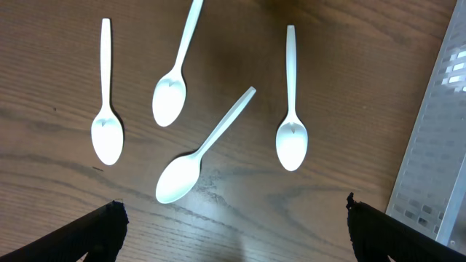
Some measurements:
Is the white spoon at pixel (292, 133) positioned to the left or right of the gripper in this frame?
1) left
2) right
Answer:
2)
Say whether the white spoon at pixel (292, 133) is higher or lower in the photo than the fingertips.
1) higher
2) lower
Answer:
1)
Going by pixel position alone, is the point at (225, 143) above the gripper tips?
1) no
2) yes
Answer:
2)
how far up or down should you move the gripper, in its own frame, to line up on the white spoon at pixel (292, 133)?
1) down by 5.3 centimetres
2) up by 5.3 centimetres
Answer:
1)
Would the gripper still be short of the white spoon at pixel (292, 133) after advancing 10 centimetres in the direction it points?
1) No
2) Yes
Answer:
2)
